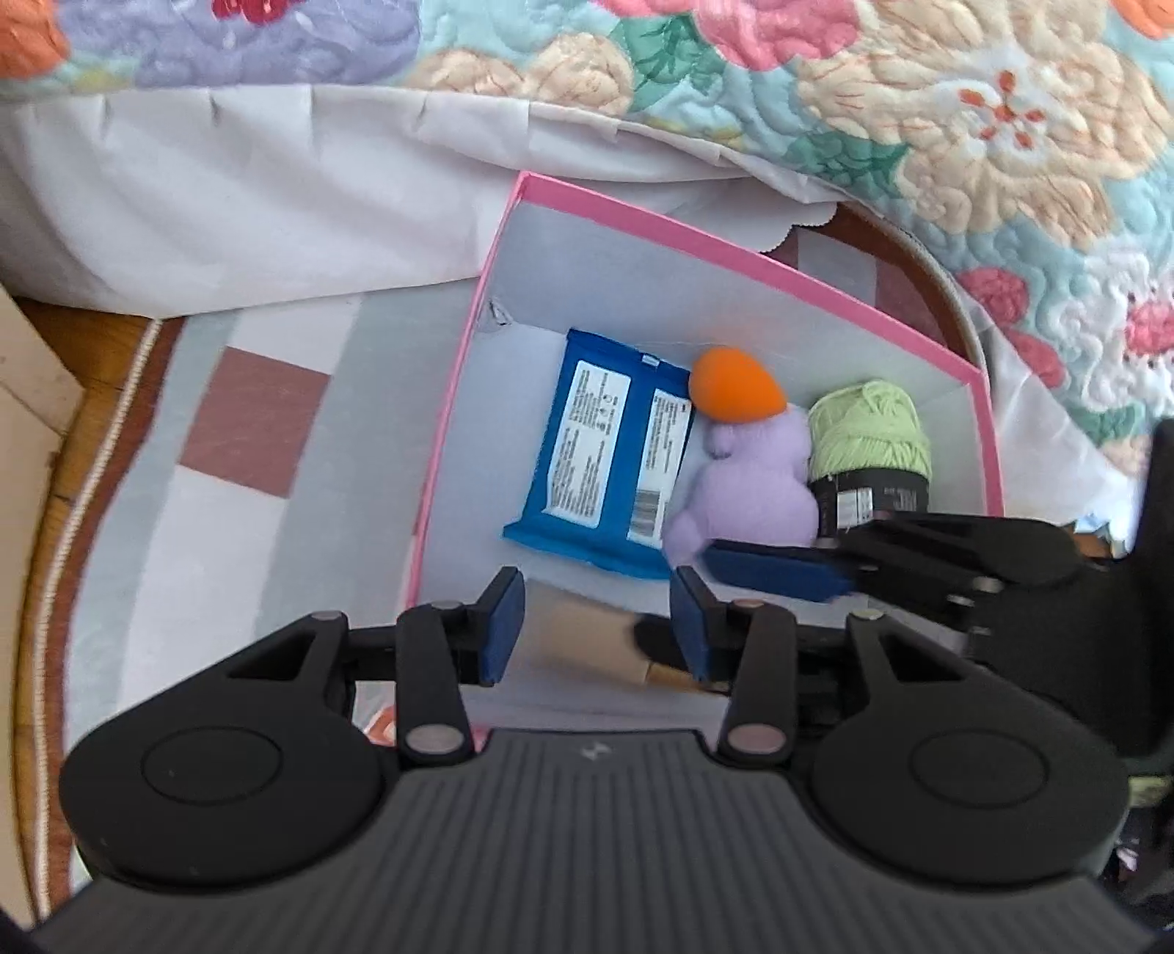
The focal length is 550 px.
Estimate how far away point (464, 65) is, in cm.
19.2
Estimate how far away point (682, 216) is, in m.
0.33
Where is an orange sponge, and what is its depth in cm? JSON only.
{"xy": [734, 386], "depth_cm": 27.6}
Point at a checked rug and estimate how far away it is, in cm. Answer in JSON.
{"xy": [257, 418], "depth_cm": 23.8}
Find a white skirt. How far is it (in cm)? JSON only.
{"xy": [219, 197], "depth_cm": 19.1}
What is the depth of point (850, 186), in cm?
23.8
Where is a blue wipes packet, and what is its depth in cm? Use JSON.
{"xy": [608, 456], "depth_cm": 26.8}
